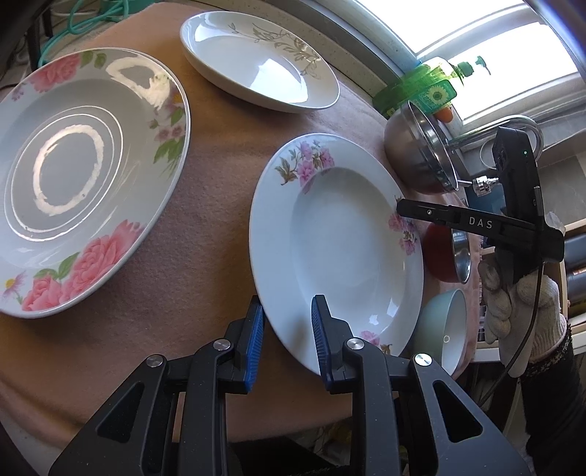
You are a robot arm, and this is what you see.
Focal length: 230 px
Distance between the pale blue bowl @ 443,322 and the spot at pixel 321,149 please
=> 20.3 centimeters
Is the spot at pixel 262,78 less than 10 centimeters out from the lens?
=> No
distance camera the pale blue bowl @ 443,322
=> 17.7 centimeters
dist the spot at pixel 142,232 to the spot at pixel 383,245?
=> 20.1 centimeters
Check: the spot at pixel 383,245 nearer than 11 centimeters to camera?
=> No
